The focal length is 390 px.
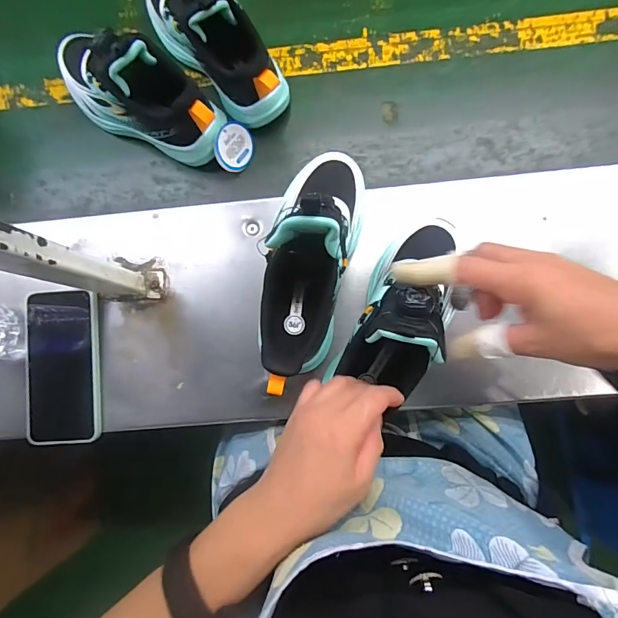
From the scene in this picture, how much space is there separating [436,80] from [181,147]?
0.297 m

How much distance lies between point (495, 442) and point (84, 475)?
0.936 meters

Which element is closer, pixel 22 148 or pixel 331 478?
pixel 331 478

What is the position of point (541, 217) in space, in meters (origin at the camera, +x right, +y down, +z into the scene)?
(0.243, -0.096, 0.407)

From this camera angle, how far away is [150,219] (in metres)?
0.430

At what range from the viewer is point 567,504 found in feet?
3.011

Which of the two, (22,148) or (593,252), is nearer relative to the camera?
(593,252)

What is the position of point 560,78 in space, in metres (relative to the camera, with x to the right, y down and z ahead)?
(0.283, -0.259, 0.437)

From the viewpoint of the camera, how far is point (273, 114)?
43.6cm

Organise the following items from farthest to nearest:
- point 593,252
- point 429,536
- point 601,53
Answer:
1. point 601,53
2. point 593,252
3. point 429,536

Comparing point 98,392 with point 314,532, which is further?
point 98,392

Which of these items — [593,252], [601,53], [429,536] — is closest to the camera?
[429,536]

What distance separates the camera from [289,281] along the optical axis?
15.16 inches

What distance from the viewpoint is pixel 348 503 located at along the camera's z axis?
0.854 ft

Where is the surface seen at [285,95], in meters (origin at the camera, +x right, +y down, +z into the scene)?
(-0.026, -0.239, 0.435)

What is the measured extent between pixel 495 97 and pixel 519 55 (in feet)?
0.191

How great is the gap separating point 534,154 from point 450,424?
0.313m

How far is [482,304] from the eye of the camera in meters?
0.302

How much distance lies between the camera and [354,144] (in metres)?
0.448

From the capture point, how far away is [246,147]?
0.441 m

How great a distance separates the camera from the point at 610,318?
215 millimetres

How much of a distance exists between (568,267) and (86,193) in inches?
19.33

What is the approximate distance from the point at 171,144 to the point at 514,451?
1.598 ft
